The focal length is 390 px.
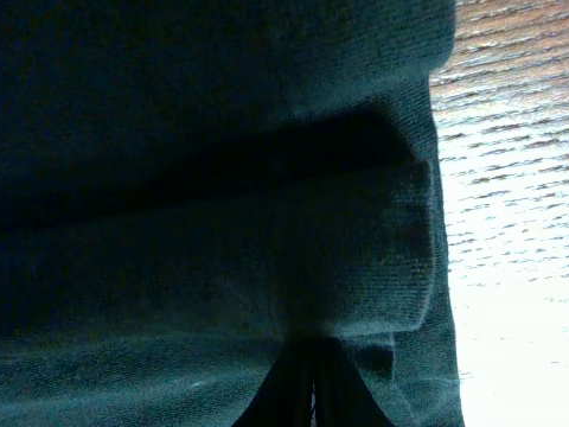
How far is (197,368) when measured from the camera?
3.95 inches

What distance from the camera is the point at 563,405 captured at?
0.371ft

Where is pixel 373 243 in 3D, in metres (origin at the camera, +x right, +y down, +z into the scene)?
(0.018, 0.006, 0.075)

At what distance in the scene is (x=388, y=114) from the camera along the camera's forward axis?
0.068 metres

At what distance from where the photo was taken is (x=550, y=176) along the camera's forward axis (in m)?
0.073

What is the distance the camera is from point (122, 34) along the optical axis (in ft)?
0.206

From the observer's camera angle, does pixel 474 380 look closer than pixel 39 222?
No

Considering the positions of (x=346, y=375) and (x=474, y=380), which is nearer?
(x=346, y=375)

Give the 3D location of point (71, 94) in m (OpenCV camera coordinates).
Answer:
(-0.036, -0.020, 0.068)

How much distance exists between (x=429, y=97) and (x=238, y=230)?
4.4 centimetres

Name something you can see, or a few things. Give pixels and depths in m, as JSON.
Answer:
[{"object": "black fabric", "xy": [232, 237], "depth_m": 0.078}]

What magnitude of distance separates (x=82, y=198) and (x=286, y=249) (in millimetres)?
41

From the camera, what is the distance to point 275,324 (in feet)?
0.280

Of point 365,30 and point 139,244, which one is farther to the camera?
point 139,244

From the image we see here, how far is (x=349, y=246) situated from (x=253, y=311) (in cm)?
2.6

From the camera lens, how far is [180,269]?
0.267ft

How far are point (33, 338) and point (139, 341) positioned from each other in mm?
22

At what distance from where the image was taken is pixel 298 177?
7.4cm
